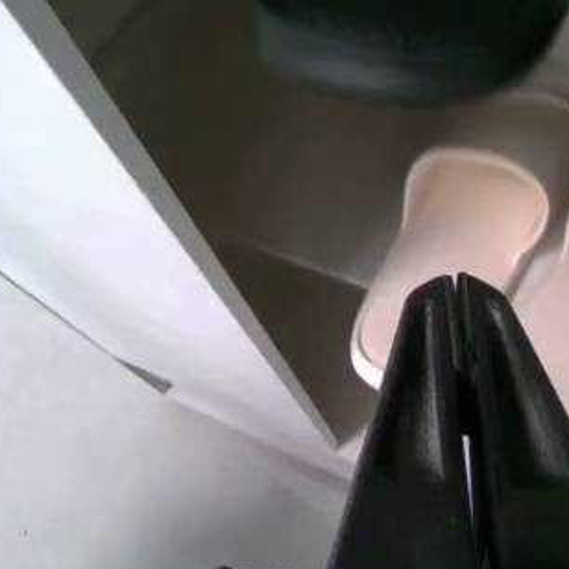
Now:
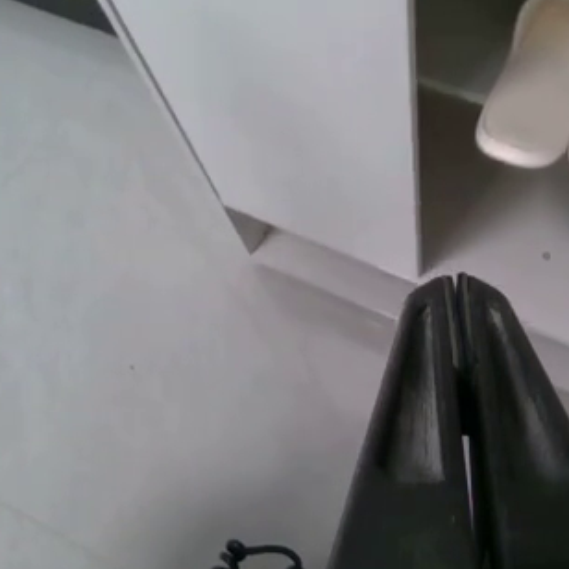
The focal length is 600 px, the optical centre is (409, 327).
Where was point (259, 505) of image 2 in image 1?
out of view
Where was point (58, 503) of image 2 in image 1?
out of view
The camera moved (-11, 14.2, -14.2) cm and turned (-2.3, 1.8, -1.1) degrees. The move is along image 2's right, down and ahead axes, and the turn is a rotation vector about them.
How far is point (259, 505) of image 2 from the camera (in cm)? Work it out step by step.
Match in image 1: out of view, so can't triangulate
Depth ≈ 83.7 cm
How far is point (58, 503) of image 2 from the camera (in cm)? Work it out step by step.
Match in image 1: out of view, so can't triangulate
Depth ≈ 84.4 cm
